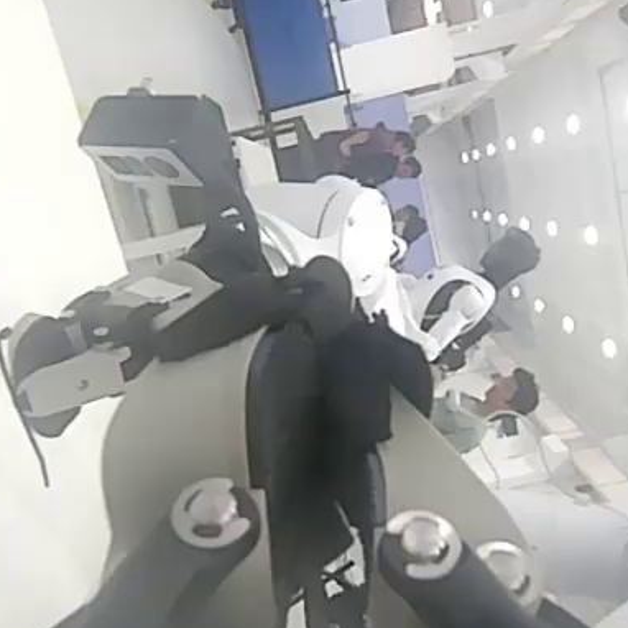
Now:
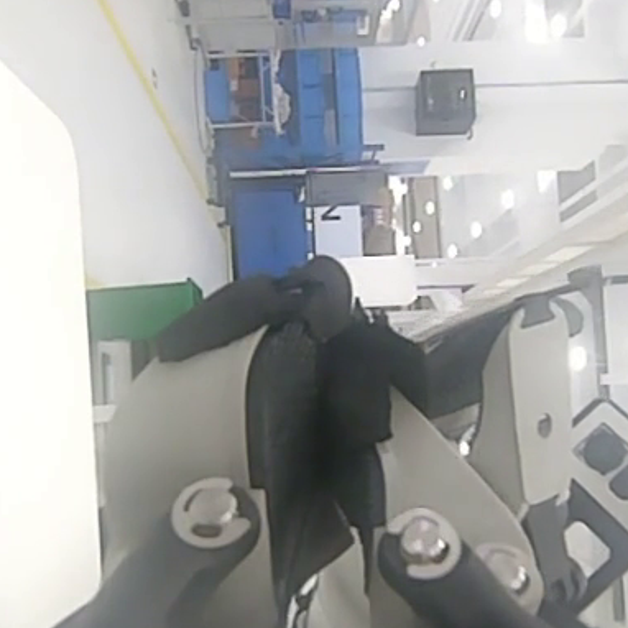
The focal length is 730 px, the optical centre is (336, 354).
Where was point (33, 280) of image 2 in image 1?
[30, 123]
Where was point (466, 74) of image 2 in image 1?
out of view
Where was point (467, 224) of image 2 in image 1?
out of view
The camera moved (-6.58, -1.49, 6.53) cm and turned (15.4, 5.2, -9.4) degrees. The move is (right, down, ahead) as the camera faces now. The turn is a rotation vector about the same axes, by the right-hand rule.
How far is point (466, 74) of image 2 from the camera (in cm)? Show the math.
Same point in image 1: out of view, so can't triangulate
Depth ≈ 514.9 cm
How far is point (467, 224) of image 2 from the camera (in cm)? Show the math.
Same point in image 1: out of view, so can't triangulate
Depth ≈ 664.1 cm
